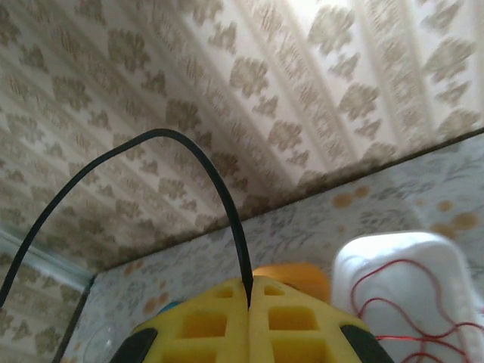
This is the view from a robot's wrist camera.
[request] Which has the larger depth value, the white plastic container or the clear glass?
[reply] The clear glass is the farther one.
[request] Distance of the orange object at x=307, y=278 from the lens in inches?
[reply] Approximately 18.0 inches.
